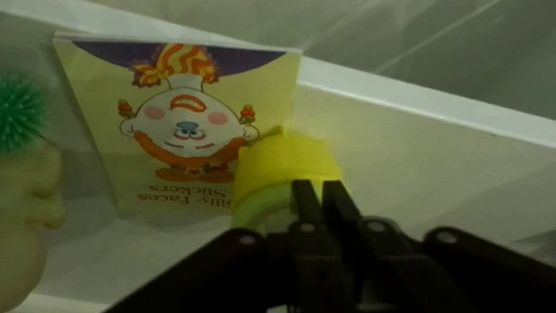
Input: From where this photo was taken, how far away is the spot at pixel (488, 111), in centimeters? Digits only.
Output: 22
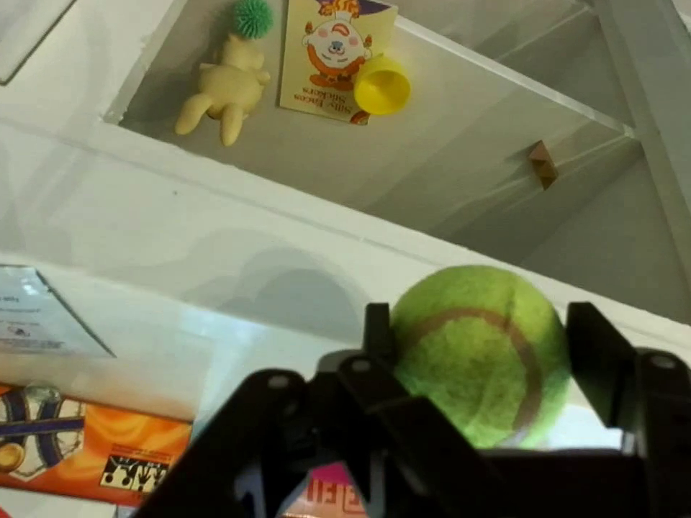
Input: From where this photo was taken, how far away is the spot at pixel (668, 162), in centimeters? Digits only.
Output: 54
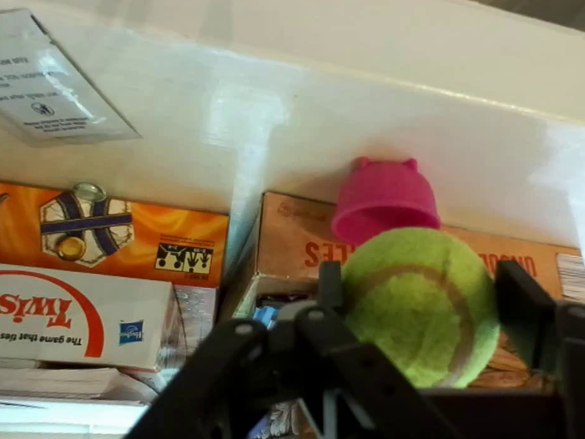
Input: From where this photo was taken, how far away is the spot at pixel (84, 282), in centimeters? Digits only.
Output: 27
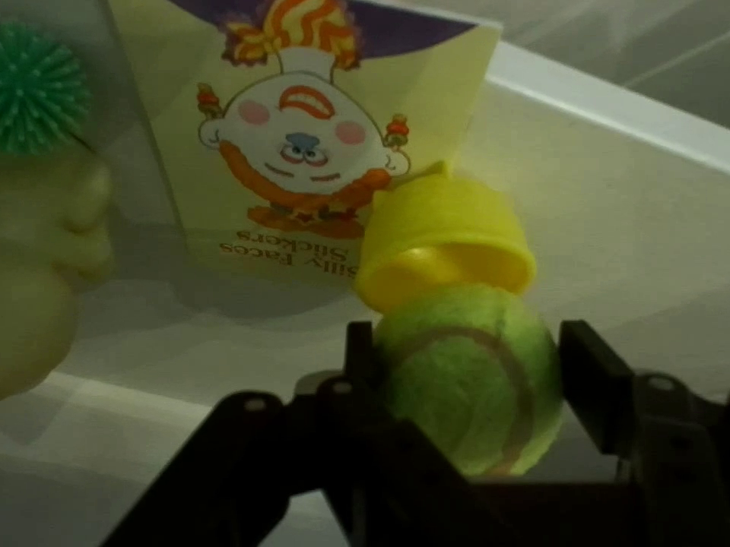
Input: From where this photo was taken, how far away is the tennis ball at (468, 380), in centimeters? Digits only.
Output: 14
